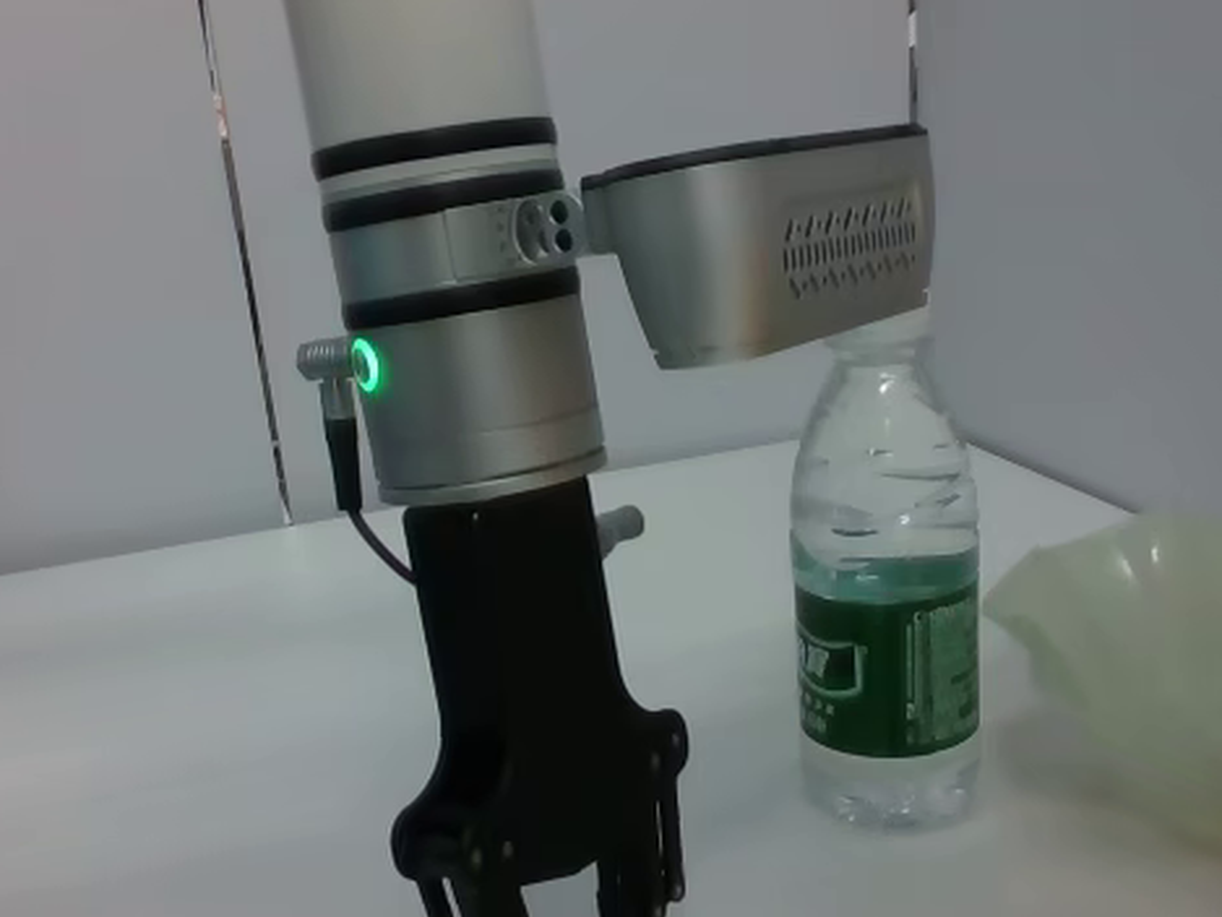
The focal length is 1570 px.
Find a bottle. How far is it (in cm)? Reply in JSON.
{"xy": [884, 535], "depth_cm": 48.9}
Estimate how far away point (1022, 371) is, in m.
0.896
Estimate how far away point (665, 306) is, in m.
0.348
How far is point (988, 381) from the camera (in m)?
0.935
